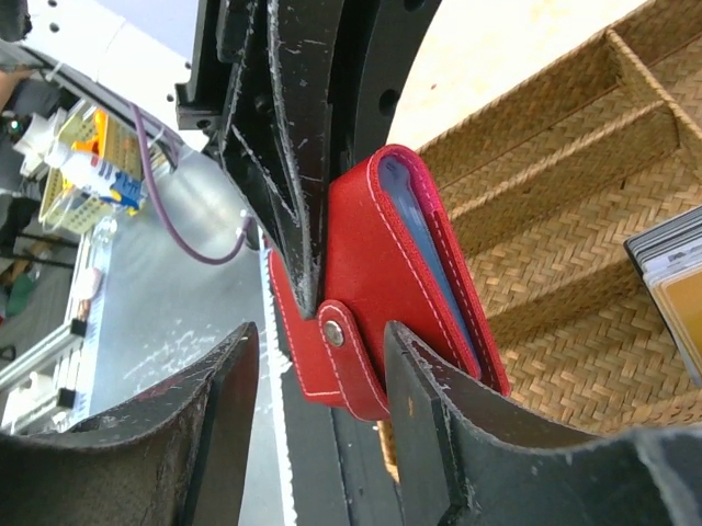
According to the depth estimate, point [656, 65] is 37.8cm from the camera.
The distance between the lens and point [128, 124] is 75.8cm.
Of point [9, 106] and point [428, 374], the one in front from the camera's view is point [428, 374].
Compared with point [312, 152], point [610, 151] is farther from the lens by 17.7cm.
